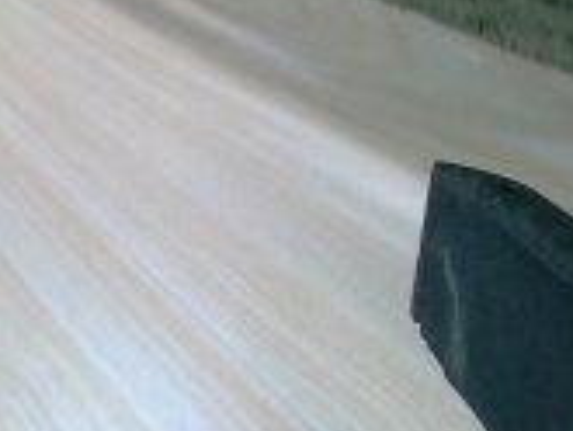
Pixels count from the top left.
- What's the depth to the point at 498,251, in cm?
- 9.1 centimetres
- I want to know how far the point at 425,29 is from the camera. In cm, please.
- 23.0 centimetres
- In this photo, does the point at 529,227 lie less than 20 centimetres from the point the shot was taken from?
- yes
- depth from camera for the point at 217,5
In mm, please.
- 267 millimetres
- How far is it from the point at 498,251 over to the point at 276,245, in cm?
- 13.3 centimetres
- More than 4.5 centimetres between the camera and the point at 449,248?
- yes
